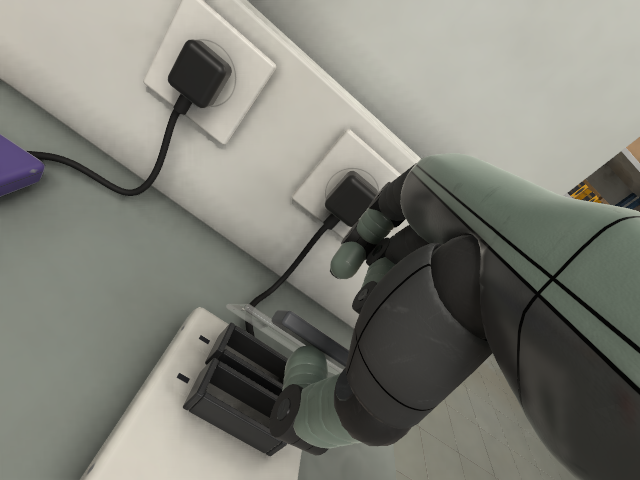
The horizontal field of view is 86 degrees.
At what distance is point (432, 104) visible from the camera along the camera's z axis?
340 millimetres

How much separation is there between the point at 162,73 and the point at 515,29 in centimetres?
31.1

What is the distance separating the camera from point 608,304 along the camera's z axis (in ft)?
0.19

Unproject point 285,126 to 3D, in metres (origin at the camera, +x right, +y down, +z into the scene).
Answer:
(-0.031, -0.101, 0.306)

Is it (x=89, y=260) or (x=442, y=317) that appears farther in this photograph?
(x=89, y=260)

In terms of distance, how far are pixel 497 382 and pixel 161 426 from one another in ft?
11.04

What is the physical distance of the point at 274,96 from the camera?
29.5 centimetres

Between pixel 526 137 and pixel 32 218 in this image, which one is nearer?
pixel 32 218

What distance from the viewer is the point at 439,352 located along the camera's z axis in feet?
0.29

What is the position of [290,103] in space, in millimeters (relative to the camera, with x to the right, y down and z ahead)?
(-26, -118, 296)

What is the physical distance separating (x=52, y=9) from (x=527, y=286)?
39.0cm

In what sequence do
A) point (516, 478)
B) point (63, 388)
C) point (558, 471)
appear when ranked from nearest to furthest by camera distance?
point (63, 388) → point (516, 478) → point (558, 471)

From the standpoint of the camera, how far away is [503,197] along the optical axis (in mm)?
90

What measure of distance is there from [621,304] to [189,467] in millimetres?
197

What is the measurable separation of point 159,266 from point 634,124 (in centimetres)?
46.0

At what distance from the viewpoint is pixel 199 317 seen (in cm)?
24.4

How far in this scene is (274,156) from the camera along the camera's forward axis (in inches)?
12.57

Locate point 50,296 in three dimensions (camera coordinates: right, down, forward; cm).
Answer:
(-16.8, 3.5, 21.3)

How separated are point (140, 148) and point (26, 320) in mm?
189

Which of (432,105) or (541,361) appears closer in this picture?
(541,361)

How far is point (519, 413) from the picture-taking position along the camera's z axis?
9.102ft

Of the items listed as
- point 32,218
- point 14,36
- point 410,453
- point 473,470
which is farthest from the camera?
point 473,470

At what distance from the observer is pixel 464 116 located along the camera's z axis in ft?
1.12
